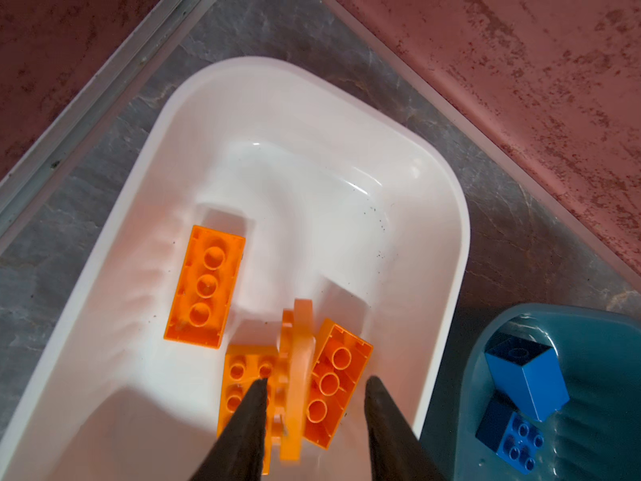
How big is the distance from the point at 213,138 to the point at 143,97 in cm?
6.3

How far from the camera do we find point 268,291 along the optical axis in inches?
7.18

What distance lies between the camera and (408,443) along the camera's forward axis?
0.066 metres

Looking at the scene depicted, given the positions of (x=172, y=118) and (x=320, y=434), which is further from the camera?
(x=320, y=434)

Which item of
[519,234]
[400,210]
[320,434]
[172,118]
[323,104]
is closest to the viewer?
[172,118]

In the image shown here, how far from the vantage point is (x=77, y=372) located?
11.8 cm

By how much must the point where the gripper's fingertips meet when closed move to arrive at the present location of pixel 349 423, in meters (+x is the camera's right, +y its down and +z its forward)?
(0.021, 0.060, 0.080)

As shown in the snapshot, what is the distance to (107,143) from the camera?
0.547 feet

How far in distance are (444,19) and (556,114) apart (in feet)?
0.365

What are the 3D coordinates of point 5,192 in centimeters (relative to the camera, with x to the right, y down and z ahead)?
(-23.2, -3.3, 19.4)

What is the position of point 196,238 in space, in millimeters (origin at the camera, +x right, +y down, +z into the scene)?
(-74, -1, 161)

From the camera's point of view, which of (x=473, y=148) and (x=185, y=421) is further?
(x=473, y=148)

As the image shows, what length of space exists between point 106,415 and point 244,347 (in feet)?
0.267

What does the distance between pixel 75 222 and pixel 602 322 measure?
0.331 metres

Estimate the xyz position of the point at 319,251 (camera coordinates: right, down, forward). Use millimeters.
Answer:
(-1, 8, 192)

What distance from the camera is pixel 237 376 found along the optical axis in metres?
0.157

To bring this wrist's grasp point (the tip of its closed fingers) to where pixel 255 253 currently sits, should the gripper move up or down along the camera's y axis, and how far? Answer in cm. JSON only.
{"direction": "up", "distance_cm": 4.2}

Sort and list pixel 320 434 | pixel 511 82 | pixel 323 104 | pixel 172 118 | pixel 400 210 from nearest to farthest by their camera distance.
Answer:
pixel 172 118 < pixel 323 104 < pixel 320 434 < pixel 400 210 < pixel 511 82

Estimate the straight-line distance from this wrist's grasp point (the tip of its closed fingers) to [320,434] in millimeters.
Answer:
93

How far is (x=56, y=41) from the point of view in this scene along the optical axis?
0.173 m

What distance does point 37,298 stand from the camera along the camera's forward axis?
154 millimetres

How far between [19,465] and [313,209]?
0.174 meters

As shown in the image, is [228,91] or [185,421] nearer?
[228,91]

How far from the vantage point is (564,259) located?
252 millimetres

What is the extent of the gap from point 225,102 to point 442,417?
0.198m

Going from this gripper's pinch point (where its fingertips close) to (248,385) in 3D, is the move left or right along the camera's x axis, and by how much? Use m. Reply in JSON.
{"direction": "left", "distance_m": 0.040}

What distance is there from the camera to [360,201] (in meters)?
0.200
